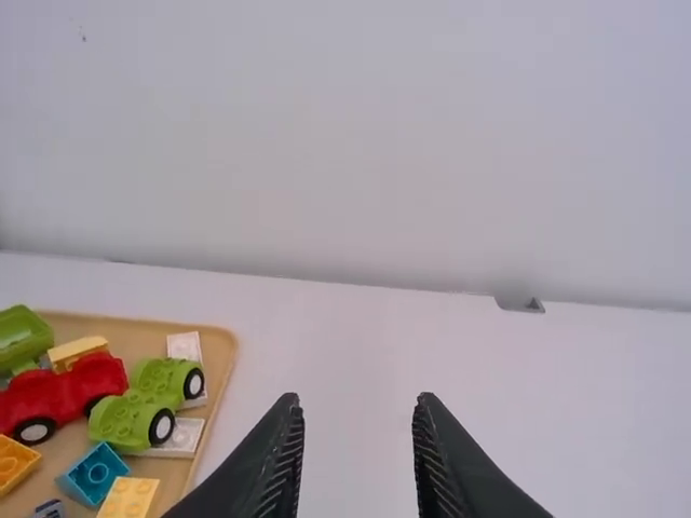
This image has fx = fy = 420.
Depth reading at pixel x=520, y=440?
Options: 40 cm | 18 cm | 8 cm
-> 40 cm
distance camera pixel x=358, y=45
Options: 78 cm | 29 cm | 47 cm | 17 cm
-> 47 cm
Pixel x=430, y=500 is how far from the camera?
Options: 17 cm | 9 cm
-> 9 cm
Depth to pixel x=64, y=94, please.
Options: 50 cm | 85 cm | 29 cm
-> 50 cm
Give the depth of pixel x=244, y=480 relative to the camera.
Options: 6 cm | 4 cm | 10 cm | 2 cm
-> 6 cm
